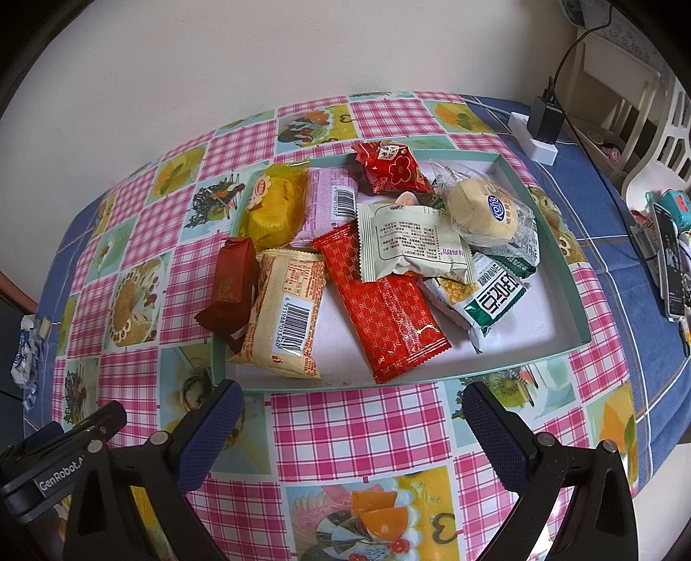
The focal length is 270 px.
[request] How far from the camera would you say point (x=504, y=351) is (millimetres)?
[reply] around 176 millimetres
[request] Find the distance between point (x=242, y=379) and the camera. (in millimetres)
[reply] around 188 millimetres
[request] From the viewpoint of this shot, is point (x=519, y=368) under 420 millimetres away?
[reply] yep
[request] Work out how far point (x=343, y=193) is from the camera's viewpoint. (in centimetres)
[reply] around 21.6 centimetres
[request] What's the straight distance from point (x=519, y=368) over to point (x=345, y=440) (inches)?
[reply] around 5.5 inches
